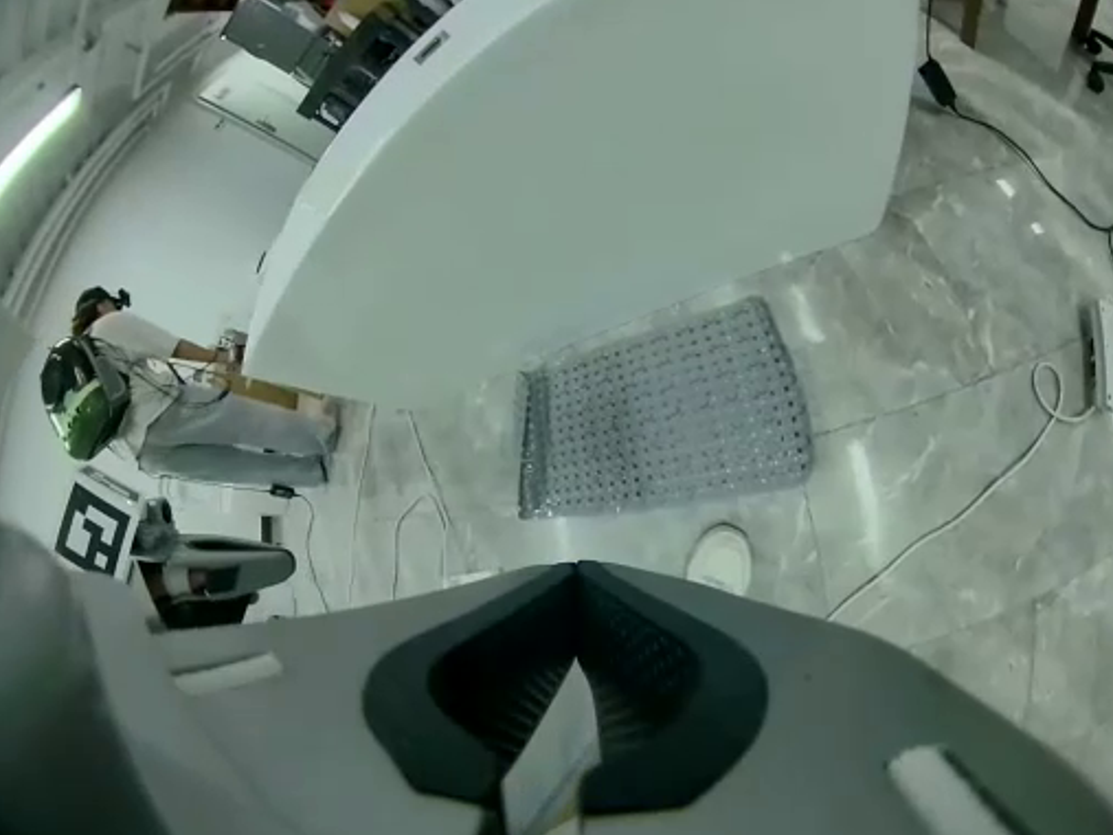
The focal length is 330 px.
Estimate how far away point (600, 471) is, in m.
0.688
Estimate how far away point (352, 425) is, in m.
1.337
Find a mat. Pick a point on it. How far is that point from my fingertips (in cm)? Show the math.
Where the fingertips would meet: at (564, 560), depth ~ 10.7 cm
Mat: at (666, 405), depth ~ 64.4 cm
Forward = object depth - fingertip depth = 64.4 - 10.7 = 53.7 cm
Right of the fingertips ~ 16.7 cm
Down from the fingertips ~ -5.1 cm
Straight-line distance = sqrt(forward**2 + right**2 + down**2) = sqrt(53.7**2 + 16.7**2 + (-5.1)**2) = 56.5 cm
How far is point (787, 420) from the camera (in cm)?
52.4
